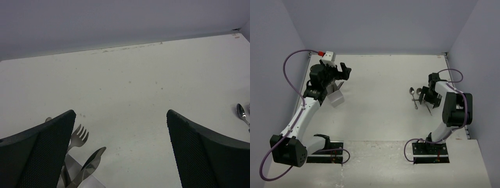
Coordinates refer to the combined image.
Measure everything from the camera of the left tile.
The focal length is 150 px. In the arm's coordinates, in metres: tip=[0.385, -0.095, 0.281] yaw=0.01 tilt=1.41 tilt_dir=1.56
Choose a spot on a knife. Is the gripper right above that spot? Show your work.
Knife: at (91, 161)
Going straight down, the gripper lands at: (109, 163)
Offset right in the picture ≈ -0.035 m
Offset up in the picture ≈ -0.015 m
Picture right, in the arm's axes = (cos(yaw), sin(yaw)) = (cos(0.01), sin(0.01)) = (1.000, 0.010)
Picture up, in the arm's axes = (-sin(yaw), cos(yaw)) = (-0.010, 1.000)
Move = offset right · picture right + offset up · picture up = -0.035 · (1.000, 0.010) + (-0.015) · (-0.010, 1.000) = (-0.035, -0.015) m
Target = tip + move = (0.385, -0.095) + (-0.035, -0.015) = (0.350, -0.110) m
Distance to move = √((-0.035)² + (-0.015)²) = 0.038 m
Lined up (within 0.02 m)? 0.038 ≥ 0.02, so no
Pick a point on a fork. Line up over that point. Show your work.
Fork: at (78, 137)
Going straight down, the gripper lands at: (109, 163)
Offset right in the picture ≈ -0.057 m
Offset up in the picture ≈ 0.019 m
Picture right, in the arm's axes = (cos(yaw), sin(yaw)) = (cos(0.01), sin(0.01)) = (1.000, 0.010)
Picture up, in the arm's axes = (-sin(yaw), cos(yaw)) = (-0.010, 1.000)
Move = offset right · picture right + offset up · picture up = -0.057 · (1.000, 0.010) + 0.019 · (-0.010, 1.000) = (-0.057, 0.018) m
Target = tip + move = (0.385, -0.095) + (-0.057, 0.018) = (0.328, -0.077) m
Distance to move = √((-0.057)² + 0.018²) = 0.060 m
Lined up before the move (within 0.02 m)? 0.060 ≥ 0.02, so no
